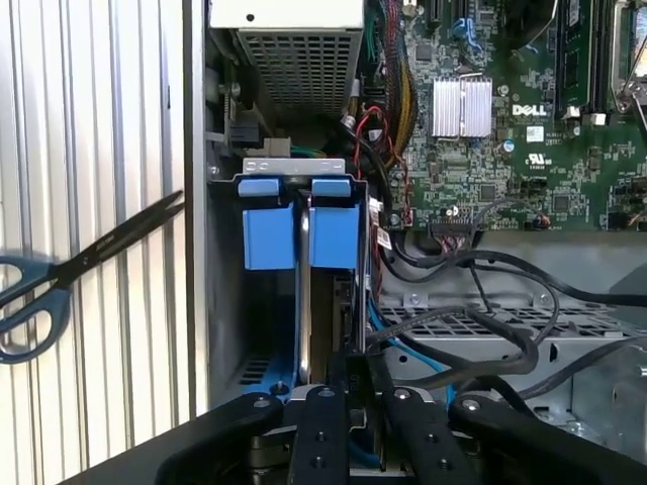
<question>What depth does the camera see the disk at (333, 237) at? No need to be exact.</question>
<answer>17 cm</answer>
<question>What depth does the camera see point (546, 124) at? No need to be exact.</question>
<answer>31 cm</answer>
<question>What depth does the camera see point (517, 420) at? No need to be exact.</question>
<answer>9 cm</answer>
